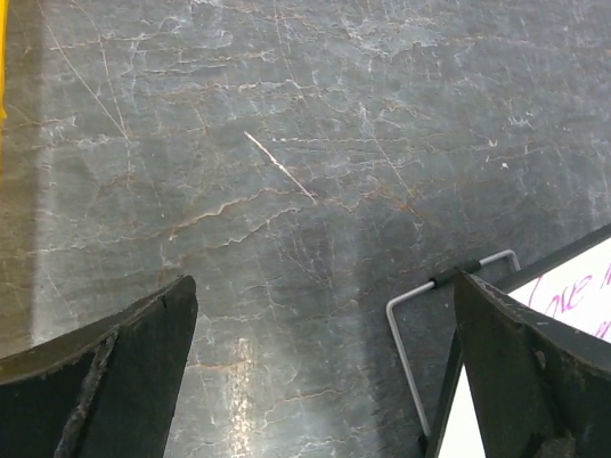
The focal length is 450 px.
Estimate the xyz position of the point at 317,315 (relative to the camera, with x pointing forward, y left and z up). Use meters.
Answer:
(0.304, -0.008, -0.059)

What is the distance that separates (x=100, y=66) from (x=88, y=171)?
65 mm

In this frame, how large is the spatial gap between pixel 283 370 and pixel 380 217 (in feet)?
0.440

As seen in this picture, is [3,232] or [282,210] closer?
[3,232]

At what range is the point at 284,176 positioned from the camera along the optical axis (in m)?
0.311

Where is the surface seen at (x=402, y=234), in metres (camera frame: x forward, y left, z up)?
(0.347, -0.077, -0.004)

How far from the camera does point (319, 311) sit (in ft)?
1.002

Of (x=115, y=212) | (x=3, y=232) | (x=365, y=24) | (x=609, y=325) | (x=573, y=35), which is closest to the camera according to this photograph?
(x=3, y=232)

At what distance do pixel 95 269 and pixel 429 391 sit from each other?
24.7 centimetres

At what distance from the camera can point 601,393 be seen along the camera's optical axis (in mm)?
68

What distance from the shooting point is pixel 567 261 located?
0.674 ft

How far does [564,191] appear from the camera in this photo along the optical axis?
45.0cm

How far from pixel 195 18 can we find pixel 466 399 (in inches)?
11.22

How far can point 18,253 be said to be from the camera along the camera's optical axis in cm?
23.7

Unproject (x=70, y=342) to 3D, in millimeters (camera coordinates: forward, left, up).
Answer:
(94, 48, -23)

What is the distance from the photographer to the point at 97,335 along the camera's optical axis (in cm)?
9.7

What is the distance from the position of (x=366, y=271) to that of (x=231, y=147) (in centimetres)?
12.9

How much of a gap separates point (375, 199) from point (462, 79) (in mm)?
164

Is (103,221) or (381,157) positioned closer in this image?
(103,221)

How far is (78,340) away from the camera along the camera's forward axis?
0.095 meters

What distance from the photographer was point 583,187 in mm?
466

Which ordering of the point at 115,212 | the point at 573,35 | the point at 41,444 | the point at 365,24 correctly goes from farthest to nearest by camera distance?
the point at 573,35 → the point at 365,24 → the point at 115,212 → the point at 41,444

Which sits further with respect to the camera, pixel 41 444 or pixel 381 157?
pixel 381 157
